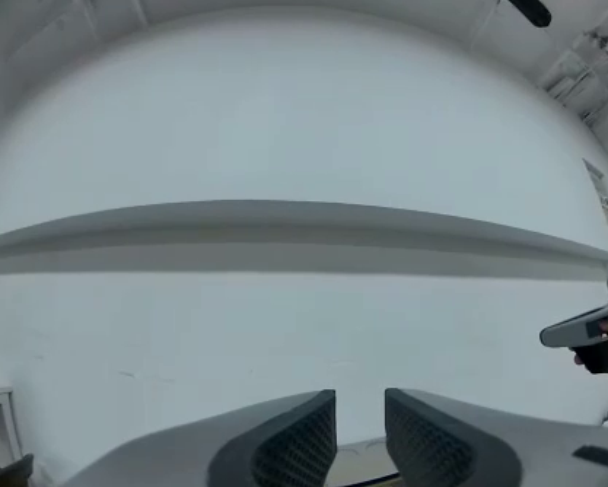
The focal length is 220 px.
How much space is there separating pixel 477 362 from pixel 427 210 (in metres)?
0.60

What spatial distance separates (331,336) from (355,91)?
0.88 metres

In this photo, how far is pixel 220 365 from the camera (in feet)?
2.01

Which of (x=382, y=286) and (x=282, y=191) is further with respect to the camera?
(x=382, y=286)

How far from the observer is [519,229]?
22.51 inches

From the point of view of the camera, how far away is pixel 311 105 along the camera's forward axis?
73.1 cm

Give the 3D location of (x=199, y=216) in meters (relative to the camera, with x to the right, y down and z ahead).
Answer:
(-0.326, -0.088, 0.697)

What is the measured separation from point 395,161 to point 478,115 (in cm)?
59.5

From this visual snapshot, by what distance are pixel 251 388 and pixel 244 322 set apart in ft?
0.66

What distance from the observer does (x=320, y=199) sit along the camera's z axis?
60.0 cm

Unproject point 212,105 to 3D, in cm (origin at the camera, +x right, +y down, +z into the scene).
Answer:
(-33.8, -48.7, 75.1)

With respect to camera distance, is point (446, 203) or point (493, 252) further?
point (493, 252)

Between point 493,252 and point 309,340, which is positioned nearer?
point 309,340

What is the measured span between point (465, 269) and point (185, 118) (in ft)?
3.80

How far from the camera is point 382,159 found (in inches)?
25.38

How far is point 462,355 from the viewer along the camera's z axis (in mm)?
578

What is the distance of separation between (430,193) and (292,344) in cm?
63.2

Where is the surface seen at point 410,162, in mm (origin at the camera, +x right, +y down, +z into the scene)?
(323, -271, 642)

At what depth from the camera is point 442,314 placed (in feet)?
2.09

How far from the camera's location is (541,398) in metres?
0.46

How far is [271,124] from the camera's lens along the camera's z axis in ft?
2.30
